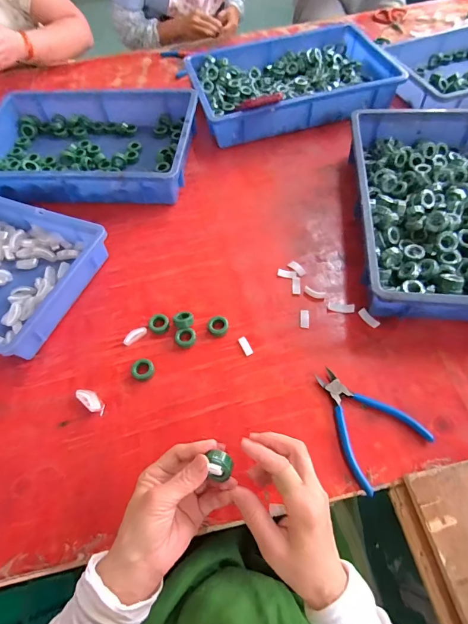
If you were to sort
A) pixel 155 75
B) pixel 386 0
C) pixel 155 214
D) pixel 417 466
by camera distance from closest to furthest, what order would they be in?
pixel 417 466, pixel 155 214, pixel 155 75, pixel 386 0

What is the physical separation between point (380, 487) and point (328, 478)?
0.203 feet

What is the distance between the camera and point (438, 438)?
0.438 metres

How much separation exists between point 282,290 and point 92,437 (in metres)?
0.347

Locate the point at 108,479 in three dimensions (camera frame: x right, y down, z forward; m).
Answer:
(-0.157, 0.208, 0.438)

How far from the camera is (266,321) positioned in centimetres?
53.7

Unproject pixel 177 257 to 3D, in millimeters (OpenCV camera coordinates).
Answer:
(-98, -95, 604)

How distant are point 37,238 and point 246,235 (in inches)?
14.70

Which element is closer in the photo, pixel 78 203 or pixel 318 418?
pixel 318 418

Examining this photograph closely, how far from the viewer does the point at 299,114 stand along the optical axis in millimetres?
746

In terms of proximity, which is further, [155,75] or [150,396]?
[155,75]

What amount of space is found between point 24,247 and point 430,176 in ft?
2.381

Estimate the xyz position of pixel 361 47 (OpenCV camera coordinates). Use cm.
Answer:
(31.0, -64.2, 85.1)

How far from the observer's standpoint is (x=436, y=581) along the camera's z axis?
1.221 feet

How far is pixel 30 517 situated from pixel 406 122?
2.880 feet

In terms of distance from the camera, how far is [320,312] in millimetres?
540

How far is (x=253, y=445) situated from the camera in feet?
1.098

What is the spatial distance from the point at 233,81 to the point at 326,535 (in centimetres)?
91.7

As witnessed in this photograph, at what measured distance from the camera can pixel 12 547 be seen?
0.411 m

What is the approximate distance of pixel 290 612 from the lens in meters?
0.399

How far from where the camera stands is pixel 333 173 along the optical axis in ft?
2.281

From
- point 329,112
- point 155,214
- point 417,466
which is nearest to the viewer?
point 417,466

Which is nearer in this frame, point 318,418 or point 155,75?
point 318,418
